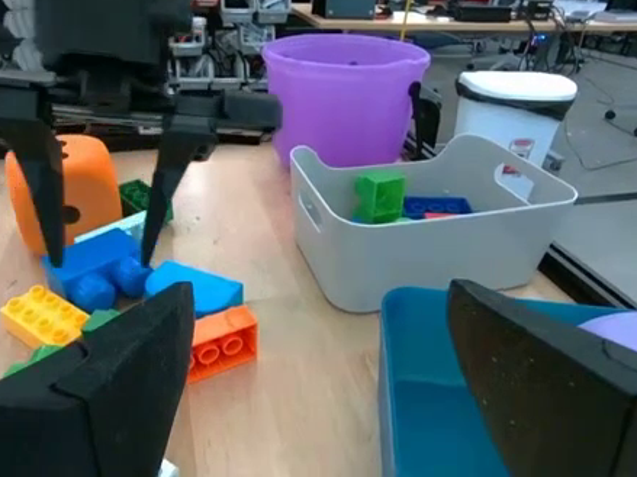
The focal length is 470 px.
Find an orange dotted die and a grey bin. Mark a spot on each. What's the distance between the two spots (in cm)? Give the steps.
Orange dotted die: pixel (92, 209), depth ≈ 38.4 cm
Grey bin: pixel (485, 245), depth ≈ 32.4 cm
Difference in the image plane ≈ 29.6 cm
Depth difference = 38.4 - 32.4 = 6.0 cm
Straight-line distance = √(difference in the image plane² + depth difference²) = √(29.6² + 6.0²) = 30.2 cm
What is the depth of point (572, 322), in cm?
24.9
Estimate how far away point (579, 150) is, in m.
2.82
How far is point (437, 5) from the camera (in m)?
2.61
